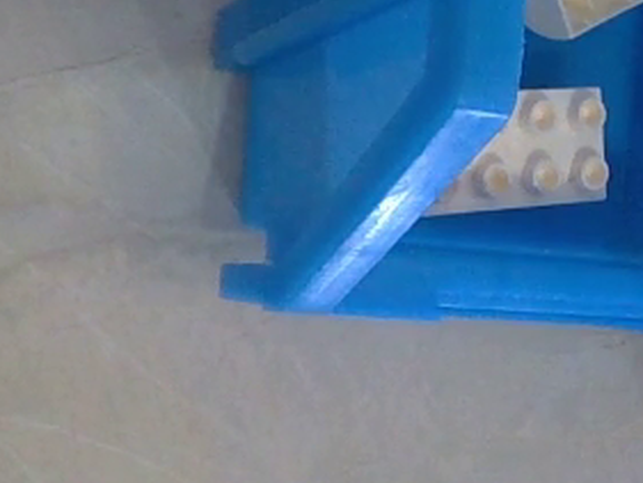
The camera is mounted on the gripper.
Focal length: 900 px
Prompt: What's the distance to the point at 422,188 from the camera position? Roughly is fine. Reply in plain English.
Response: The depth of the point at 422,188 is 6 in.

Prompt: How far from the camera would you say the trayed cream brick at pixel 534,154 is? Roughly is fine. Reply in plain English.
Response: Relative to the camera, the trayed cream brick at pixel 534,154 sits at a depth of 10 in.

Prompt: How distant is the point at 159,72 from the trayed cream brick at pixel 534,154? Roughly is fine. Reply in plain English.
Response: The estimated distance from the point at 159,72 to the trayed cream brick at pixel 534,154 is 4 in.

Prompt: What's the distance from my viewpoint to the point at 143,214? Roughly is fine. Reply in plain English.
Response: Looking through the camera, the point at 143,214 is about 9 in away.

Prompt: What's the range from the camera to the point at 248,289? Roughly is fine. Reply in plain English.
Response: In camera coordinates, the point at 248,289 has a depth of 8 in.

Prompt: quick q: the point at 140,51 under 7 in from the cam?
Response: No.

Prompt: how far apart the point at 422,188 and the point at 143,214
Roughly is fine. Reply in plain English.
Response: Measured point to point, the point at 422,188 and the point at 143,214 are 4 in apart.

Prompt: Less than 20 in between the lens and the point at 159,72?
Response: Yes.

